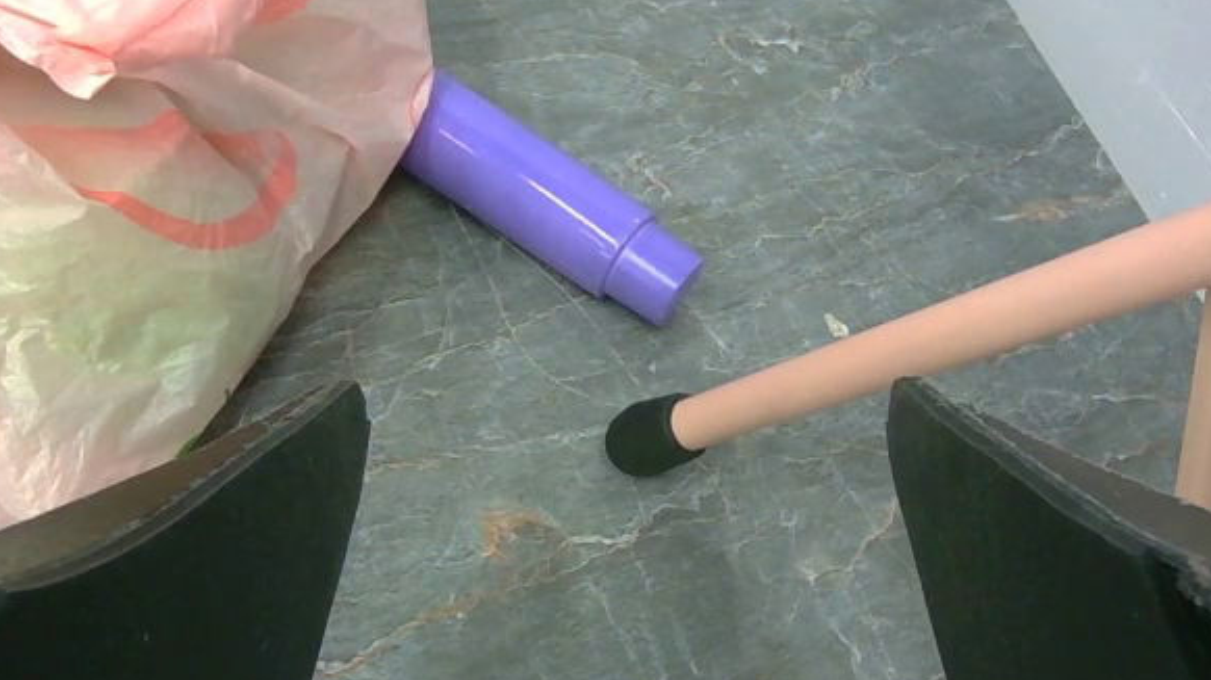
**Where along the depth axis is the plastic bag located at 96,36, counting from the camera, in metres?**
0.133 m

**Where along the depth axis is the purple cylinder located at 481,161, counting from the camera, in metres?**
0.269 m

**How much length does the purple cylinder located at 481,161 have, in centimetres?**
9.6 cm

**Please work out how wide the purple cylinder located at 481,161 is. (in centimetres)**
3.0 cm

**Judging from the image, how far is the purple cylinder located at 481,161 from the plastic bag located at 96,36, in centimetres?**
14.1 cm

